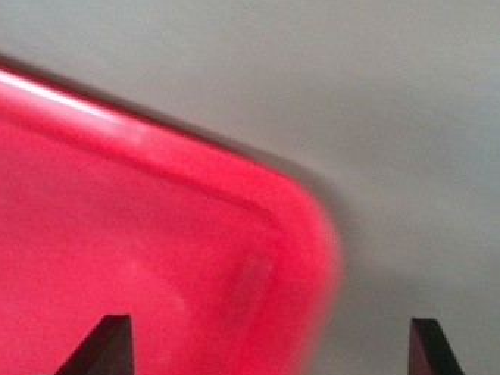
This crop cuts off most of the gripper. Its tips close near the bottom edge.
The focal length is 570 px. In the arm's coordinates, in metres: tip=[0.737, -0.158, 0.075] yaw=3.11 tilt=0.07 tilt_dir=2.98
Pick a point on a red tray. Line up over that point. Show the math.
Red tray: pixel (9, 211)
Going straight down, the gripper lands at: (269, 284)
Offset right in the picture ~ -0.103 m
Offset up in the picture ~ 0.032 m
Picture right, in the arm's axes = (cos(yaw), sin(yaw)) = (cos(3.11), sin(3.11)) = (-1.000, 0.032)
Picture up, in the arm's axes = (-sin(yaw), cos(yaw)) = (-0.032, -1.000)
Move = offset right * picture right + offset up * picture up = -0.103 * (-1.000, 0.032) + 0.032 * (-0.032, -1.000) = (0.102, -0.035) m
New position = tip + move = (0.737, -0.158) + (0.102, -0.035) = (0.839, -0.193) m
Distance to move = sqrt(0.102**2 + (-0.035)**2) = 0.108 m
Lined up before moving (within 0.02 m)? 0.108 >= 0.02, so no
